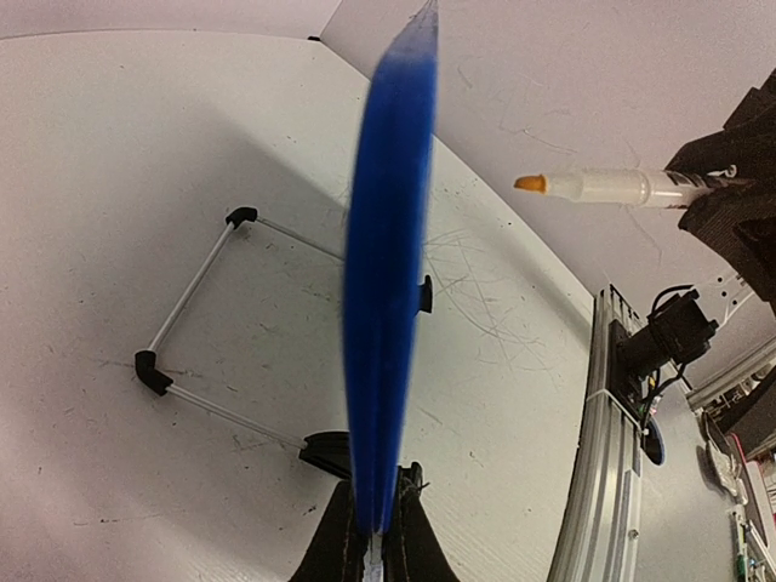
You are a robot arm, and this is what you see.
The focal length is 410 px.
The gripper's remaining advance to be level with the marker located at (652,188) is 0.9 in.
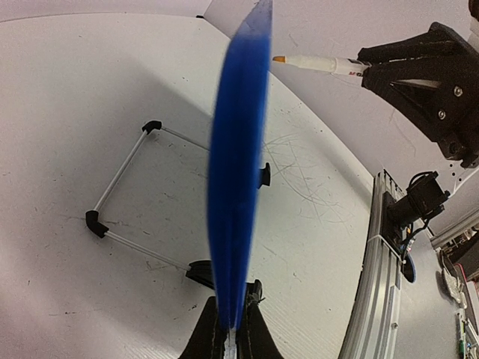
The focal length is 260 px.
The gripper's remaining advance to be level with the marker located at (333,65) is 3.0 in.
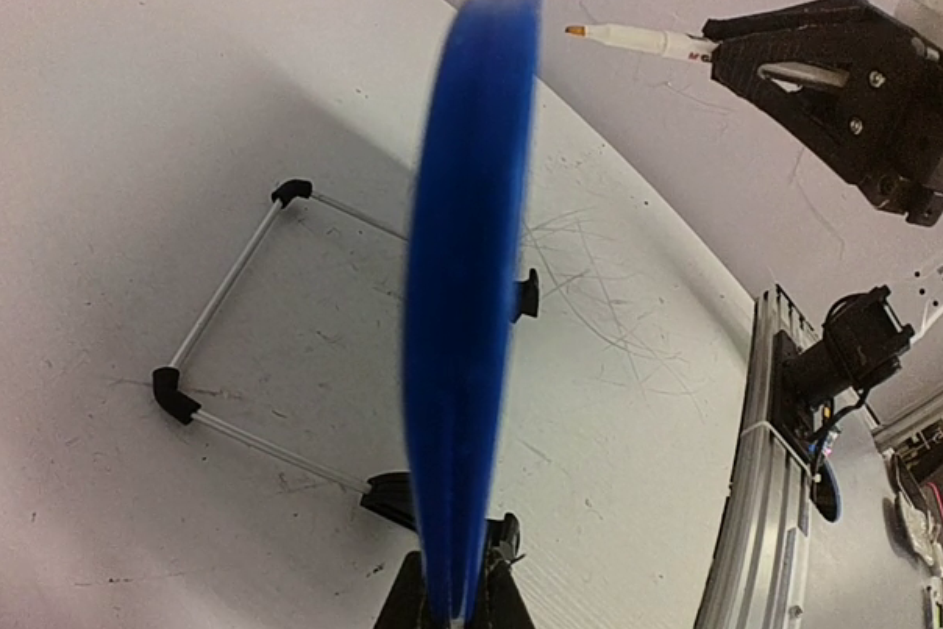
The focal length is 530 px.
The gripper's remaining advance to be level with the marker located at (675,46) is 4.8 in.
